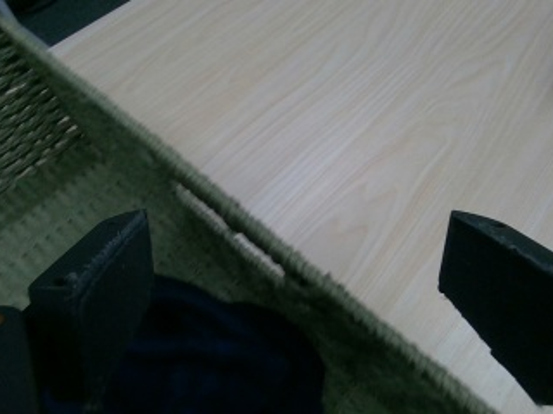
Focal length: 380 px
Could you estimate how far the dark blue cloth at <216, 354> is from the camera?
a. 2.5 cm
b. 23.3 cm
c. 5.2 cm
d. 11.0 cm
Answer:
b
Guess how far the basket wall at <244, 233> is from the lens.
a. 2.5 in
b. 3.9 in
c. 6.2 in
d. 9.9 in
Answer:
c
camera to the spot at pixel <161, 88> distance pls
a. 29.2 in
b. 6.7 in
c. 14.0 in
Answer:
c
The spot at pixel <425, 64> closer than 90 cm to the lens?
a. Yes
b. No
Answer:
a
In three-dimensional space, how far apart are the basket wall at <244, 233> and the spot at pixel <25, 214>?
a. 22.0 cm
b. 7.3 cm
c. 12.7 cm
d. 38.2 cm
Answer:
a
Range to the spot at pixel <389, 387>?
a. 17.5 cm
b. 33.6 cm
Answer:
a
